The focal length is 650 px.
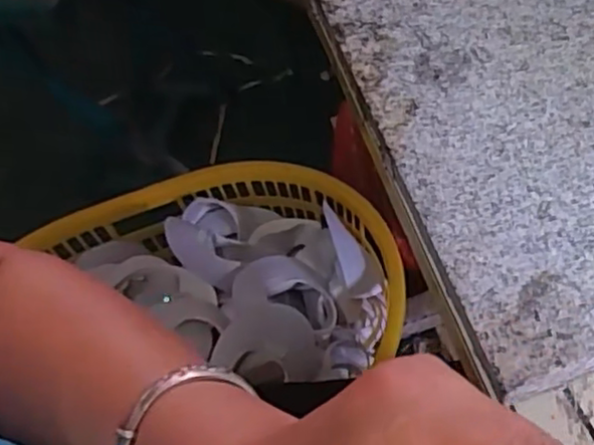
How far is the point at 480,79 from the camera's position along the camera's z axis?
15.01 inches

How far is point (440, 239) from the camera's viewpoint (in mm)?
327

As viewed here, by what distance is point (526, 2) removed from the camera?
1.358ft

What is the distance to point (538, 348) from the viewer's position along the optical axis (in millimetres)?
283

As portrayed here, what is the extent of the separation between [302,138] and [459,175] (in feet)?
4.090

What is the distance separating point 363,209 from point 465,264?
0.647 meters

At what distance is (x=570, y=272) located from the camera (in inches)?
11.74

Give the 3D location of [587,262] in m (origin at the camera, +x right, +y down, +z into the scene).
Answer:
(0.143, 0.020, 0.299)

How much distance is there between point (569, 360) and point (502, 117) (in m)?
0.152

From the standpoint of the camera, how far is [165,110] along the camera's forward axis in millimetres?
1600

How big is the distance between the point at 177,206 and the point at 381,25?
672 mm

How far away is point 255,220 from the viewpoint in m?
1.106

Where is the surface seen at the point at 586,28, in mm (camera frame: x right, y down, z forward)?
(188, -128, 388)

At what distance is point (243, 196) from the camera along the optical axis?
3.501ft

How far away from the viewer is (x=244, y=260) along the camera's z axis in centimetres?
99.9

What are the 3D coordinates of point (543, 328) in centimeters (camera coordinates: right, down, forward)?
(11.5, 5.0, 28.7)
